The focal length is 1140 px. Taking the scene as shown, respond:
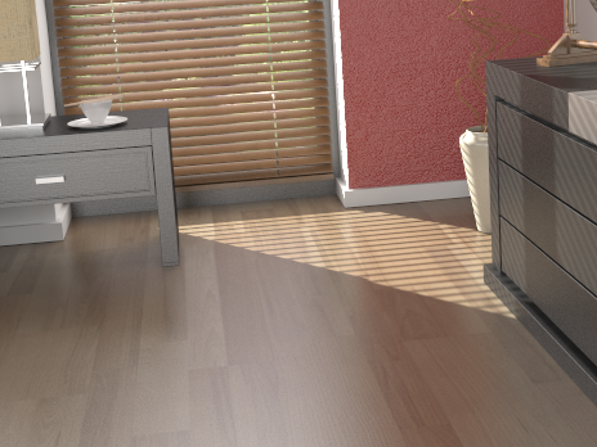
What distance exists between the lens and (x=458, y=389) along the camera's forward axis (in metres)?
2.42

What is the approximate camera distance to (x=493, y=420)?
226 cm

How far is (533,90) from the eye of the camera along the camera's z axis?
2.55 m

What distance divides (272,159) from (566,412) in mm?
2084

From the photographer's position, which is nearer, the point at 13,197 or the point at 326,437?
the point at 326,437

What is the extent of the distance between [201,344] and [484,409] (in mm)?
772

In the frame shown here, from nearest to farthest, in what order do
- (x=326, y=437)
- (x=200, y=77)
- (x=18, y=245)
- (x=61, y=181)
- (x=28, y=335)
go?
(x=326, y=437) < (x=28, y=335) < (x=61, y=181) < (x=18, y=245) < (x=200, y=77)

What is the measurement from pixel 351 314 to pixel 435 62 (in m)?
1.33

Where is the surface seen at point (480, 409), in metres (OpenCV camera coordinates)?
(0.37, 0.37, 2.31)

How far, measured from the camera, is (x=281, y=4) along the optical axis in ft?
13.2

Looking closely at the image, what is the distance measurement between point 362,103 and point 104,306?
4.20 feet

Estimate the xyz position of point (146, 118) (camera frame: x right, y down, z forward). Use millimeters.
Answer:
(-470, -325, 3526)

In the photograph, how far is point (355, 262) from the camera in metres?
3.36

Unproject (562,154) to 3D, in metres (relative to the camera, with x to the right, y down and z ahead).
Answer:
(0.56, -0.14, 2.39)

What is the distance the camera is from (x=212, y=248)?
361 cm

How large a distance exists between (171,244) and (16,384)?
35.8 inches

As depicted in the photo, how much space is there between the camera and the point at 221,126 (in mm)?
4109

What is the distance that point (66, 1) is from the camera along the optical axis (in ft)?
12.9

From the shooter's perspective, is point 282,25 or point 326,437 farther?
point 282,25

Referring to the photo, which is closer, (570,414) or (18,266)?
(570,414)

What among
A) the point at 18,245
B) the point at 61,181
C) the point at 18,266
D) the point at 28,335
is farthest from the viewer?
the point at 18,245

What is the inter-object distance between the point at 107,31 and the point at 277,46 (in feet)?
1.96

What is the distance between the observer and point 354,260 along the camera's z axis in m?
3.39
